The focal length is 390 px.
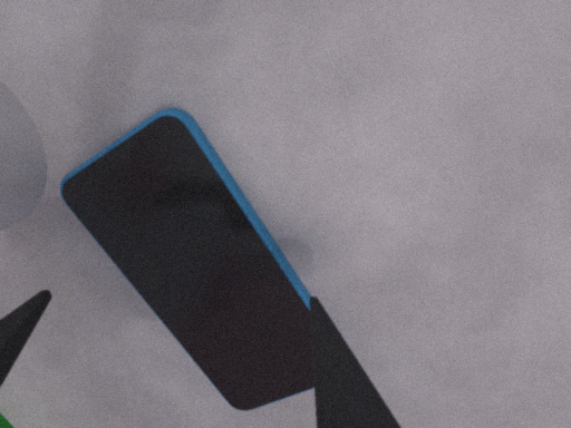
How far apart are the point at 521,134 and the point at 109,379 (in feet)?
0.782

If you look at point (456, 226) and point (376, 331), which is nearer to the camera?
point (456, 226)

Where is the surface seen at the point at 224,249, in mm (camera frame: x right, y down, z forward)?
(-26, 15, 170)

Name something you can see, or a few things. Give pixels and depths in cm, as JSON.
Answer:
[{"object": "phone", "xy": [199, 258], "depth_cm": 17.4}]

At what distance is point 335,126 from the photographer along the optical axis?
5.99 inches

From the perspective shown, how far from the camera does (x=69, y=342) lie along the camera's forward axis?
216 mm

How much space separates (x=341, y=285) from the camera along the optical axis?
18.0cm

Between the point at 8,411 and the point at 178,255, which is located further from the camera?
the point at 8,411

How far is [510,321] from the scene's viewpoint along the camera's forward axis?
175mm

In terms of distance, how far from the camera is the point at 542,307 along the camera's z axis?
171mm

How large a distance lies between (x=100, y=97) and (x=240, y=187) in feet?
0.221

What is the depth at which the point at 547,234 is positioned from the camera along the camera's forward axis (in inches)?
6.22

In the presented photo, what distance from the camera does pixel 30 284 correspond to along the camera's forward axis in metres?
0.203

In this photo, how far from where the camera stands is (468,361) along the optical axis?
18.7 centimetres

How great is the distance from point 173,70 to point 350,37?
68 mm

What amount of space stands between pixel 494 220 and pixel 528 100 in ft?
0.154

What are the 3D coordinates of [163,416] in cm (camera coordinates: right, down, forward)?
(-7.2, 11.9, 22.9)
